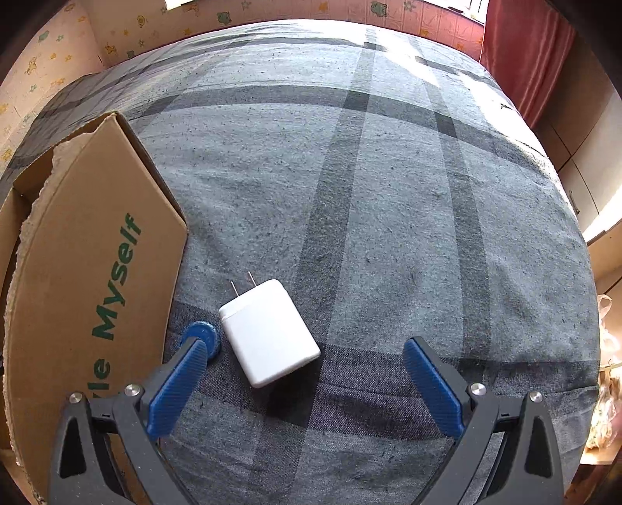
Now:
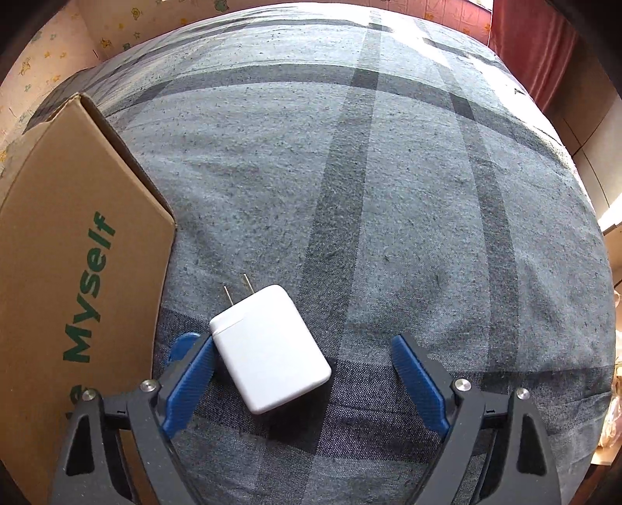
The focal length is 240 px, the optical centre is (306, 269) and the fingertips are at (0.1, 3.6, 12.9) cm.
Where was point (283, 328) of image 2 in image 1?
[280, 314]
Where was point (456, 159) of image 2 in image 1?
[435, 174]
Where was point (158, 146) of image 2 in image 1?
[169, 159]
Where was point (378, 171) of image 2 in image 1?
[363, 187]
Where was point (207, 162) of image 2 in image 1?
[215, 176]
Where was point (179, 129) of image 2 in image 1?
[188, 144]
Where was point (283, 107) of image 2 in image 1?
[282, 127]
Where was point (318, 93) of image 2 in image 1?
[314, 115]
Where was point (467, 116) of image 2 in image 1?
[450, 134]
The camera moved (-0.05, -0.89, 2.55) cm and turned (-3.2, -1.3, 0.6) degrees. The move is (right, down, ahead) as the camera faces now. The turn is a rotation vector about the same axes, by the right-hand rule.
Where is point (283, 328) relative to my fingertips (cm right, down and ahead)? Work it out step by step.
Match in image 1: (280, 314)
Lens distortion: small
Corrected for the turn = (280, 314) rotated by (3.2, 1.3, -0.6) degrees = (286, 300)
Parallax in y = 300 - 328 = -28 px
Pixels from centre = 300 - 269 = 31 px
Depth = (focal length * move down - pixels from centre * move ahead) / parallax = (240 * (-0.89) - 31 * 2.55) / (-28) = (-213.6 - 79.05) / (-28) = -292.65 / (-28) = 10.5 cm
Right of the camera ≈ -1.1 cm
Down from the camera ≈ 2.7 cm
From the fingertips = (right, down, depth) - fingertips = (-1.1, 2.7, 10.5) - (0.1, 3.6, 12.9) = (-1.2, -0.9, -2.4) cm
Between the fingers? maybe
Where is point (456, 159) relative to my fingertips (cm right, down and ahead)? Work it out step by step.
Match in image 1: (435, 174)
Lens distortion: too large to triangulate
Depth ≈ 15.2 cm
Right of the camera ≈ 12.2 cm
Down from the camera ≈ -9.0 cm
From the fingertips = (right, down, depth) - fingertips = (12.2, -9.0, 15.2) - (0.1, 3.6, 12.9) = (12.1, -12.6, 2.3) cm
Between the fingers? no
